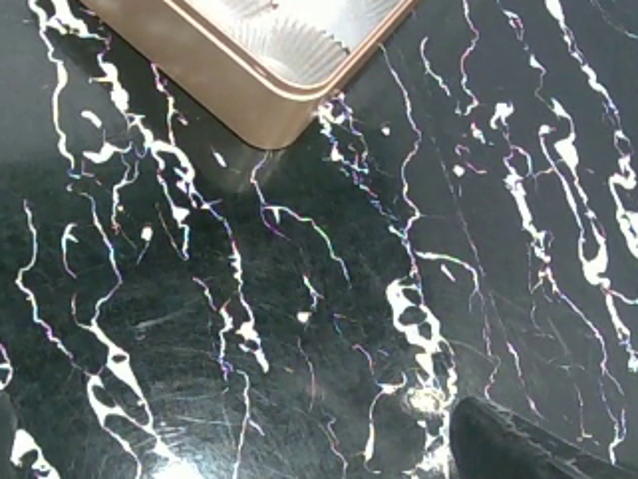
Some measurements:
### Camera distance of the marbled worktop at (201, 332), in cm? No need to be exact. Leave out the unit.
38

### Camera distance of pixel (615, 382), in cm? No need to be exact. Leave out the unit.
45

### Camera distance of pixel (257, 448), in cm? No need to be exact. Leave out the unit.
37

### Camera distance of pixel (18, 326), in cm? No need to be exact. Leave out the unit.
35

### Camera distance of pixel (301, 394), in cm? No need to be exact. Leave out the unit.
38

